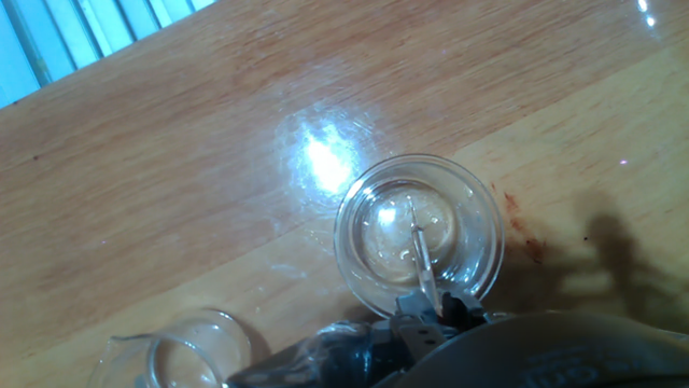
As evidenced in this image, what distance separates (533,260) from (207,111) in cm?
24.4

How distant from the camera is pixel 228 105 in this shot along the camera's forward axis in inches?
13.24

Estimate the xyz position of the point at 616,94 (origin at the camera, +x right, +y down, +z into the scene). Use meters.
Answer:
(0.178, -0.069, 0.330)

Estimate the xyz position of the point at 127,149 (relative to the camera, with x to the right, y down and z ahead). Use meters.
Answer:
(-0.154, -0.033, 0.337)

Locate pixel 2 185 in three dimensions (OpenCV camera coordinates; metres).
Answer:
(-0.242, -0.008, 0.339)

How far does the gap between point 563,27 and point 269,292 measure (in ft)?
0.881

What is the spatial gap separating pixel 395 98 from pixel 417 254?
4.21 inches

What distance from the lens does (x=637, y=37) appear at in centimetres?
33.0

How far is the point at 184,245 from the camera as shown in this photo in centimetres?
33.5

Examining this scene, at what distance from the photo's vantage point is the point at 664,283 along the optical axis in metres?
0.326

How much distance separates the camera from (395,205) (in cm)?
32.9

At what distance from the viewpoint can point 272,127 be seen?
1.099 ft

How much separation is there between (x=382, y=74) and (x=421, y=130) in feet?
0.153

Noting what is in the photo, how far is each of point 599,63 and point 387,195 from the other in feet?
0.553

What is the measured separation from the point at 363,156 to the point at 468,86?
0.282 ft

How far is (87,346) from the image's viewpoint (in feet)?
1.096

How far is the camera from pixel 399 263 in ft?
1.078

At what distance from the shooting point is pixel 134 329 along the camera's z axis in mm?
334
